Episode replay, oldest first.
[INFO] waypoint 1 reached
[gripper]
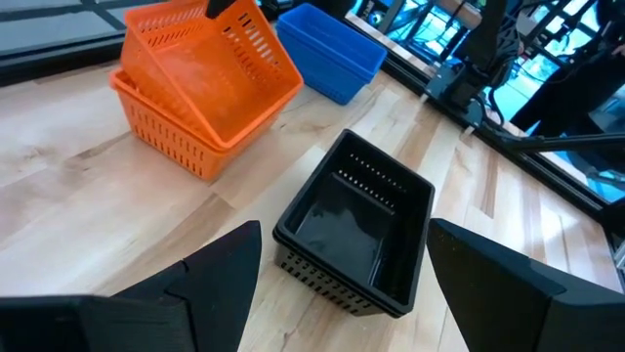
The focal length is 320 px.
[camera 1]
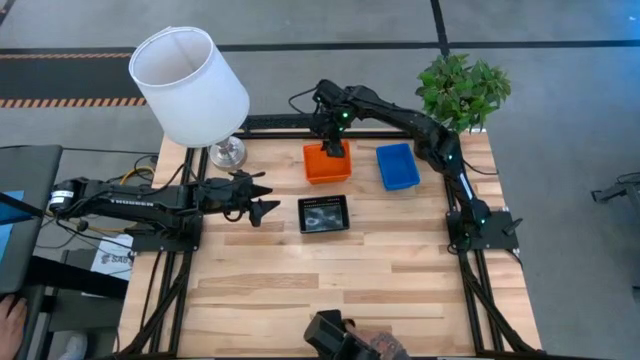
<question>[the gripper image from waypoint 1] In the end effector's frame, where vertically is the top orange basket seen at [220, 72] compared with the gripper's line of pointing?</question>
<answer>Up 4.7 cm.</answer>
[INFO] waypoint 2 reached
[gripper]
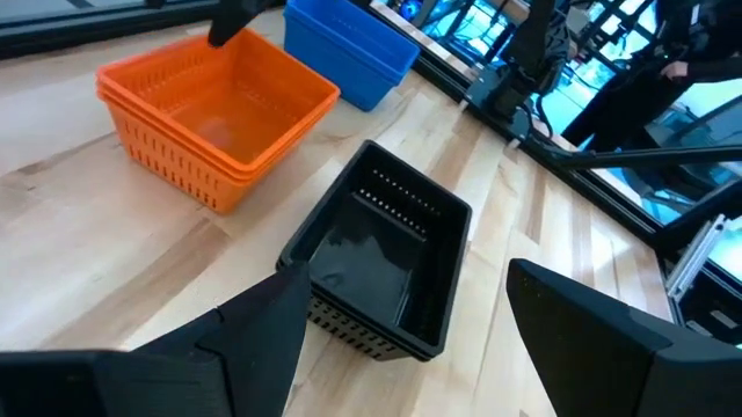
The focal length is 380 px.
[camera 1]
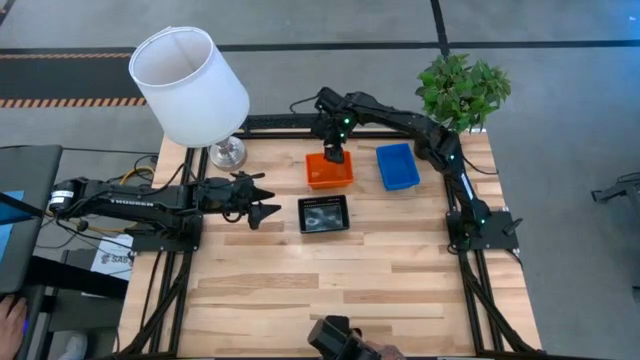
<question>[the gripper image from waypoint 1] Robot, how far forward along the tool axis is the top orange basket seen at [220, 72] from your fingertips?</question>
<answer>27.0 cm.</answer>
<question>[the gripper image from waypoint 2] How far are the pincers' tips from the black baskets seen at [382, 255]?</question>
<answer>22.2 cm.</answer>
